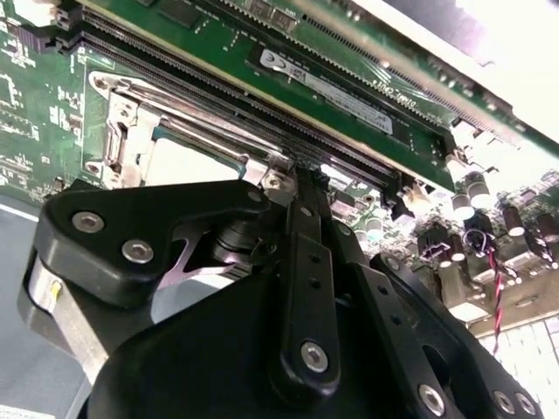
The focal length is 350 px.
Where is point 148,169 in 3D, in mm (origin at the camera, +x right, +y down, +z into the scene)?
(-61, -18, 162)

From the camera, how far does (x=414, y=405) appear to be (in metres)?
0.060

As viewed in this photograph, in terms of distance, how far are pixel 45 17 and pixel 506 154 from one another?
0.167 m

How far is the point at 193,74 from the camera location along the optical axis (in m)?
0.129

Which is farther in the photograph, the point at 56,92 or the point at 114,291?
the point at 56,92

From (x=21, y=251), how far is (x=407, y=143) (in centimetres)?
21.7

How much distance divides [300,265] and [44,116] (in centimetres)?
14.5

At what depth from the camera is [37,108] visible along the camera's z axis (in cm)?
15.5

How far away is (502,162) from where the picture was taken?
0.452 feet

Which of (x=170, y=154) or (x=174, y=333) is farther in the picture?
(x=170, y=154)

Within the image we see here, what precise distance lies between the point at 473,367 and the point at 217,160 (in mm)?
117

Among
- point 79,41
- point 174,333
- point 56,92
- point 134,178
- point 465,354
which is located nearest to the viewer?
point 174,333

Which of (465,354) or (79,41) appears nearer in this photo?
(465,354)

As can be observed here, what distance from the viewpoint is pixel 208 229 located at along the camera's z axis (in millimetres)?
100

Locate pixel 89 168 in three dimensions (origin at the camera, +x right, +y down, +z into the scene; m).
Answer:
(-0.098, -0.021, 0.178)

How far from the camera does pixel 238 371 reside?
0.061 meters

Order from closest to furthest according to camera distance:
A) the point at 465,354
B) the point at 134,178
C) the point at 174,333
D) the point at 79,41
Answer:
the point at 174,333 → the point at 465,354 → the point at 79,41 → the point at 134,178

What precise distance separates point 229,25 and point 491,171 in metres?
0.116

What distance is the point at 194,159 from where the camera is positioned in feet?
0.498

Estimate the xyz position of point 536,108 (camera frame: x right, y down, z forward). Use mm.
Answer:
(36, -14, 47)

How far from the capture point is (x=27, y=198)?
210mm

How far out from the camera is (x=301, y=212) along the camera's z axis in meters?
0.115

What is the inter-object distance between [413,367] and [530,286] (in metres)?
0.131
